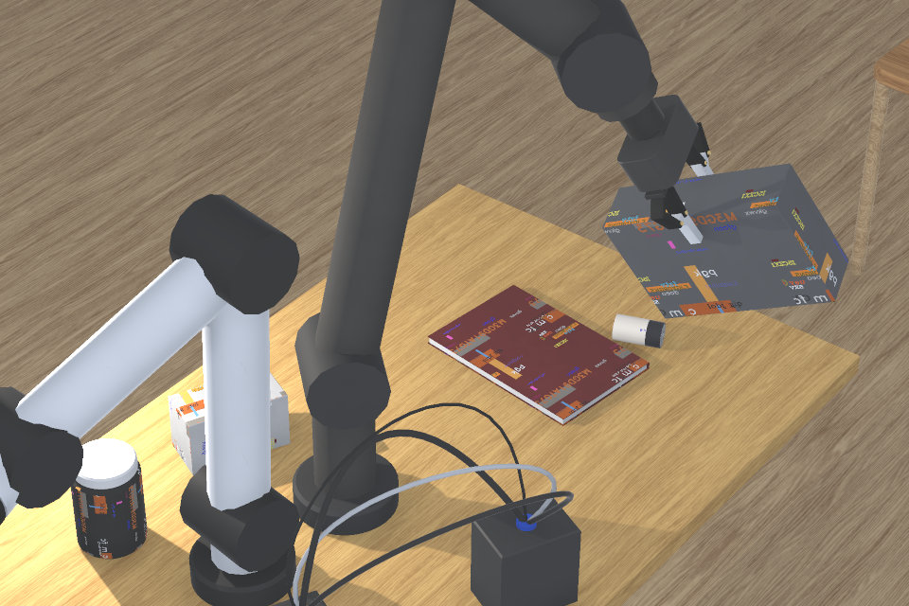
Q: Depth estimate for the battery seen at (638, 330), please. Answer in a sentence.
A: Its depth is about 2.74 m.
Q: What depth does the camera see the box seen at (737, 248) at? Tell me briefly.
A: 2.35 m or so.
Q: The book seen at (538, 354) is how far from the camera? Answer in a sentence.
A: It's 2.73 m away.
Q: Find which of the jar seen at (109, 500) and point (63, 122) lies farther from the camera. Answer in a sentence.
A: Point (63, 122) sits farther back.
